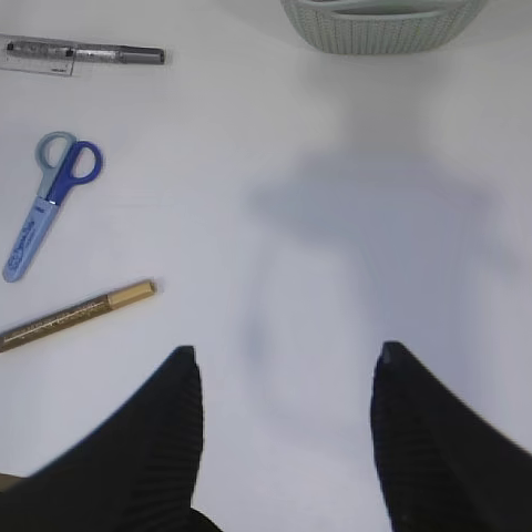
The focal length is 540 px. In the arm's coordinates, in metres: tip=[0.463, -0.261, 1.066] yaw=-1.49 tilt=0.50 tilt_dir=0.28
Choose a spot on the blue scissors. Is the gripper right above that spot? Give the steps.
Blue scissors: pixel (59, 180)
Spot straight below the gripper: (317, 303)
Offset right in the picture ≈ -0.201 m
Offset up in the picture ≈ 0.097 m
Picture right, in the arm's axes = (cos(yaw), sin(yaw)) = (cos(-1.49), sin(-1.49)) = (0.081, -0.997)
Picture up, in the arm's axes = (-sin(yaw), cos(yaw)) = (0.997, 0.081)
Move = offset right * picture right + offset up * picture up = -0.201 * (0.081, -0.997) + 0.097 * (0.997, 0.081) = (0.080, 0.208) m
New position = tip + move = (0.463, -0.261) + (0.080, 0.208) = (0.543, -0.053) m
Length of the move = sqrt(0.080^2 + 0.208^2) = 0.223 m
Lined up (within 0.02 m)? 0.223 >= 0.02, so no
